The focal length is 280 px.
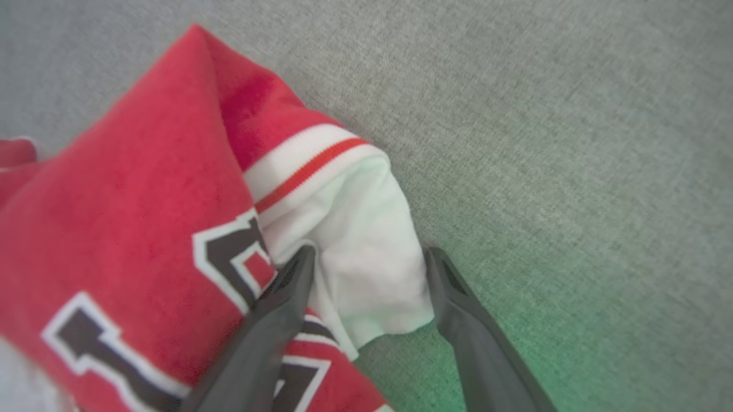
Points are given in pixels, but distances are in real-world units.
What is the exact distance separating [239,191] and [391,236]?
4.5cm

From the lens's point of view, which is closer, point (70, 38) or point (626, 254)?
point (626, 254)

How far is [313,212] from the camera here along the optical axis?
8.5cm

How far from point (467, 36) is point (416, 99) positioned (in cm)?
3.0

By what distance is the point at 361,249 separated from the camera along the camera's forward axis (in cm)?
8.9

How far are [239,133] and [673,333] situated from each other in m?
0.142

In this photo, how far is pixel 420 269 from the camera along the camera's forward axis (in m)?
0.090

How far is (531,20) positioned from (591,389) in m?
0.123

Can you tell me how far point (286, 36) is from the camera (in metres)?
0.112

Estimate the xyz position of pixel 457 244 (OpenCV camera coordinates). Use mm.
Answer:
(30, 12, 94)

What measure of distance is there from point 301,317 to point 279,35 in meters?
0.107

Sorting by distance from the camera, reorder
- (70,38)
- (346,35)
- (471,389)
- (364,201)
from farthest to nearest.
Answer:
(70,38), (346,35), (364,201), (471,389)

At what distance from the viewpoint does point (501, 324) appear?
0.090 m

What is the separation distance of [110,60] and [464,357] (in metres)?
0.193

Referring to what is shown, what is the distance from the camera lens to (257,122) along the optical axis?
0.081m

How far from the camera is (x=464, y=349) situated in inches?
2.84

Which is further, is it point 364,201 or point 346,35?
point 346,35

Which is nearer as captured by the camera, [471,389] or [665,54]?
[471,389]

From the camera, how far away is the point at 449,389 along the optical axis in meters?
0.092

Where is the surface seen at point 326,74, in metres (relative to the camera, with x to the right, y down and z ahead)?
(-0.015, -0.050, 0.107)

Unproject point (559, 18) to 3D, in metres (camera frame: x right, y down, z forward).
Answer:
(0.068, -0.066, 0.097)

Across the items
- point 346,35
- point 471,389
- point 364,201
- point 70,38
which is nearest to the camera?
point 471,389

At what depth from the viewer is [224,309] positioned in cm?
7.2
